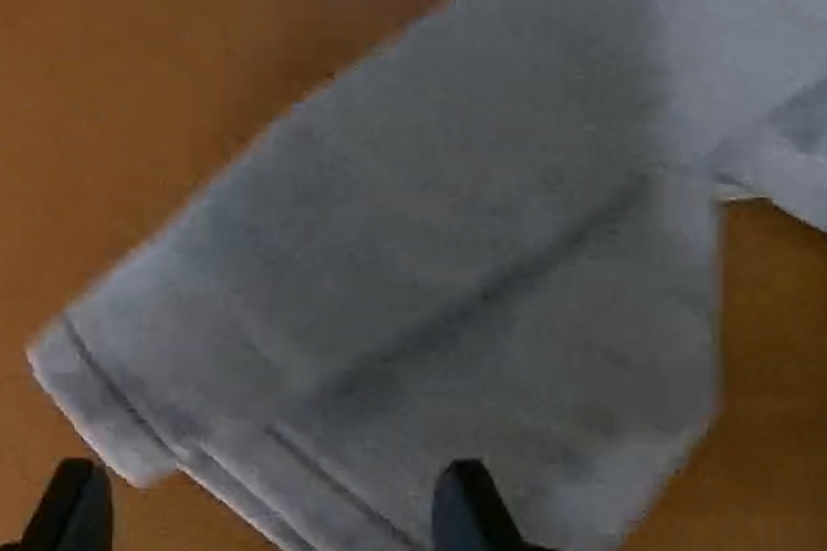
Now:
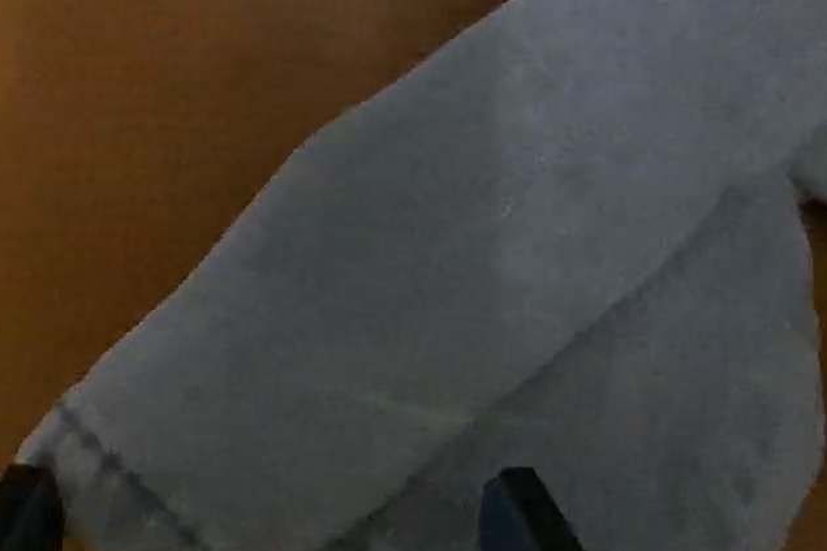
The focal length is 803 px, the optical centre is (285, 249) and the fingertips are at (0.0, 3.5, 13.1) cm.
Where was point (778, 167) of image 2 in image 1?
[697, 158]
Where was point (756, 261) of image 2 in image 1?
[665, 243]
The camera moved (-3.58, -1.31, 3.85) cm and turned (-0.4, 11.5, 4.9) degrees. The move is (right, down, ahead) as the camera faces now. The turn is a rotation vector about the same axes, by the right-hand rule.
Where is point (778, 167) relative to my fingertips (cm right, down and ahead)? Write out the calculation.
In image 1: (697, 158)
Lens distortion: too large to triangulate
Depth ≈ 13.8 cm
Right of the camera ≈ 9.8 cm
Down from the camera ≈ -1.7 cm
Offset = (right, down, depth) - fingertips = (9.8, -1.7, 13.8) - (0.0, 3.5, 13.1) = (9.8, -5.2, 0.7) cm
Would closing now pinch that exact spot? no
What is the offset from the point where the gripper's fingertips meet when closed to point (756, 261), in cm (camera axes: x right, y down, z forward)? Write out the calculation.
In image 1: (665, 243)
Lens distortion: large, but it has little effect on this depth
Corrected for the turn = (665, 243) rotated by (0.4, -11.5, -4.9) degrees = (481, 214)
Shift in x = 481 - 756 = -275 px
Pixels from centre = 481 - 285 = 196 px
Depth = (focal length * move right - pixels from centre * move ahead) / shift = (803 * (-3.58) - 196 * 3.85) / (-275) = (-2874.74 - 754.6) / (-275) = -3629.34 / (-275) = 13.2 cm
Right of the camera ≈ 8.8 cm
Down from the camera ≈ 0.2 cm
Offset = (right, down, depth) - fingertips = (8.8, 0.2, 13.2) - (0.0, 3.5, 13.1) = (8.8, -3.3, 0.1) cm
Would closing now pinch that exact spot? no
